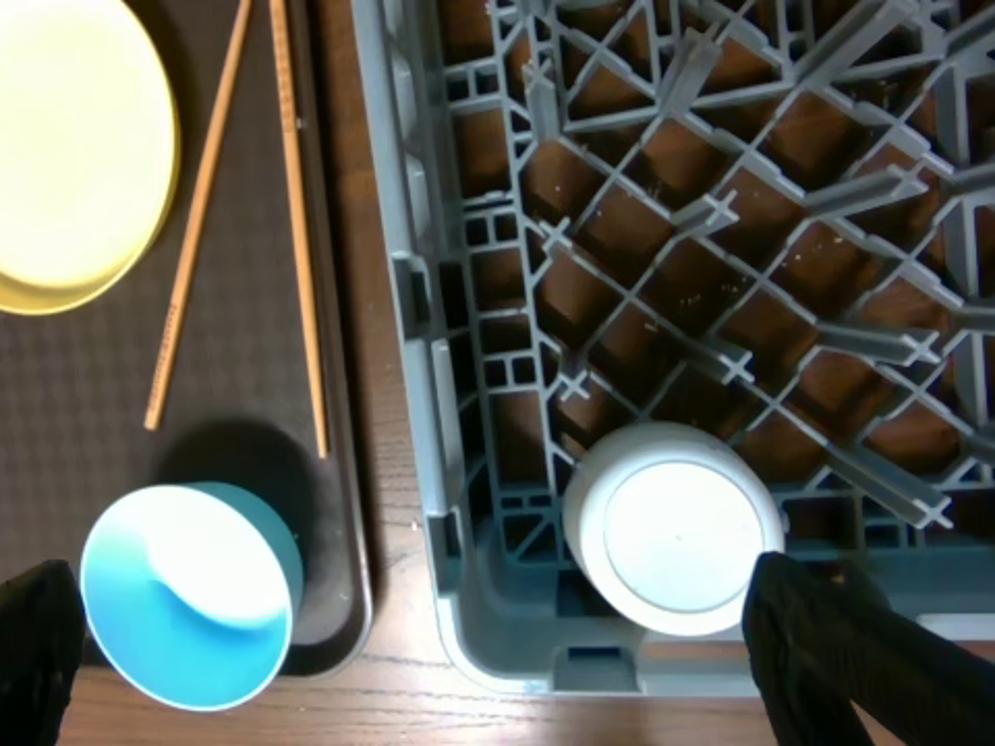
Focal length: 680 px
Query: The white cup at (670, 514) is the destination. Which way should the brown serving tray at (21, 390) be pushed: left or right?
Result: Right
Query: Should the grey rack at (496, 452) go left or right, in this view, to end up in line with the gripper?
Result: Left
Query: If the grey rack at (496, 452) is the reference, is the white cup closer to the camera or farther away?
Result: Closer
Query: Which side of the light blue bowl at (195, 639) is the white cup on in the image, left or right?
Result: Right
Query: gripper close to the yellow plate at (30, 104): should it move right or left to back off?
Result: Right
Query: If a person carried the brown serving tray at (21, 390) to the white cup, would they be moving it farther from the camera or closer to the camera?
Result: Closer
